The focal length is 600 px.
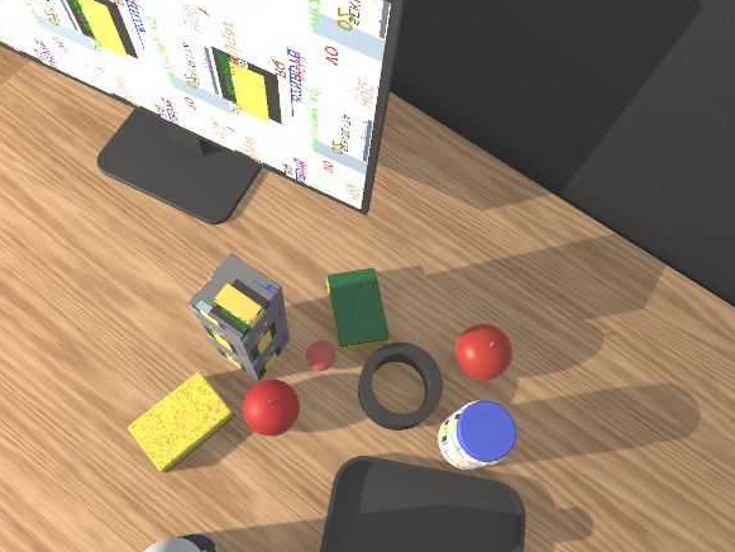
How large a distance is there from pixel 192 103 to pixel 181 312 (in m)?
0.276

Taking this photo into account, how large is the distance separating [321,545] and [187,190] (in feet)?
1.687

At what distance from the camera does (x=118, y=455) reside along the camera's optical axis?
29.10 inches

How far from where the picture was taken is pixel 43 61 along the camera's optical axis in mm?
831

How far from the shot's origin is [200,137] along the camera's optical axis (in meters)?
0.818

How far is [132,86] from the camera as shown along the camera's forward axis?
778 millimetres

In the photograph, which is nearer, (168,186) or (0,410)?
(0,410)

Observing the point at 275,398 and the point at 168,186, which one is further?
the point at 168,186

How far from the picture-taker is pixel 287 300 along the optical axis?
82.9 cm

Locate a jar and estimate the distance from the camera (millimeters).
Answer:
[477,436], 672 millimeters

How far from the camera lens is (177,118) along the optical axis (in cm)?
79.8

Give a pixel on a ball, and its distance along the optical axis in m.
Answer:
(320, 356), 0.764 m

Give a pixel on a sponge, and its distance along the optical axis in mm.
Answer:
[357, 309], 798 mm

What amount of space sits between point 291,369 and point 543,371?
13.56 inches

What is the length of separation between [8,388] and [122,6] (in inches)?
19.18

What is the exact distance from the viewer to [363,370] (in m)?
0.753

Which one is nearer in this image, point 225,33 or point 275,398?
point 225,33

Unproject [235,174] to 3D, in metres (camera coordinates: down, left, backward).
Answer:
(-0.151, 0.196, -0.884)

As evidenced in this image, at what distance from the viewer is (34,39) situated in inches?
30.98

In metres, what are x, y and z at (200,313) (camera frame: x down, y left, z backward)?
(0.038, 0.171, -0.609)
